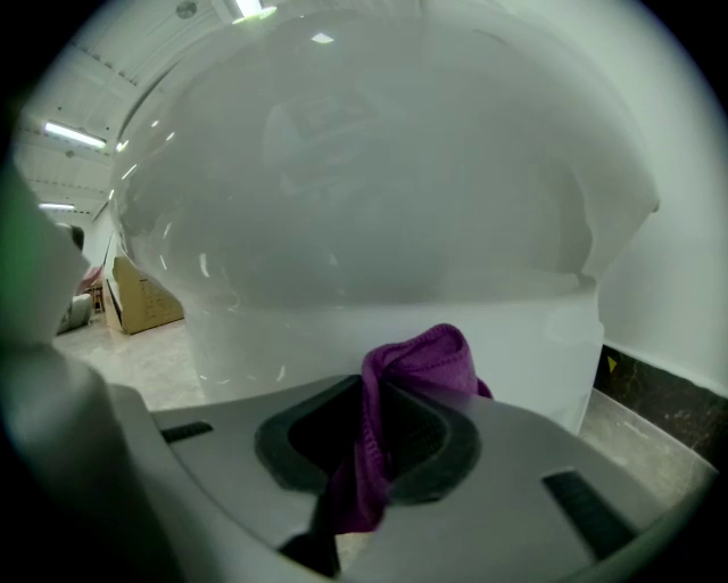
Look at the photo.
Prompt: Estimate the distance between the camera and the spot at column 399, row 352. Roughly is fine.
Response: 11cm

